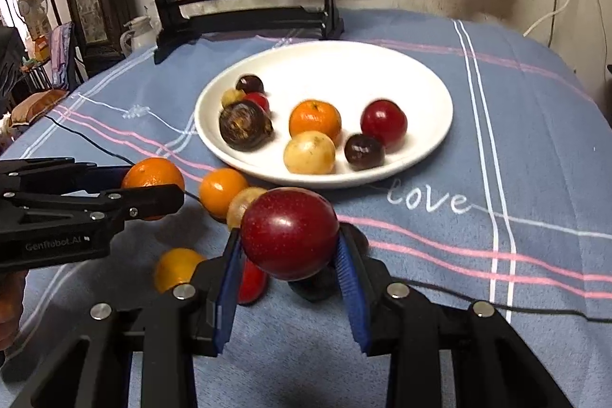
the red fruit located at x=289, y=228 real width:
1.5 inches
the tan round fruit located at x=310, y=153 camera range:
7.9 inches
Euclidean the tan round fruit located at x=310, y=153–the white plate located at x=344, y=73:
7.1 inches
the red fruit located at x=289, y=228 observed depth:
4.2 inches
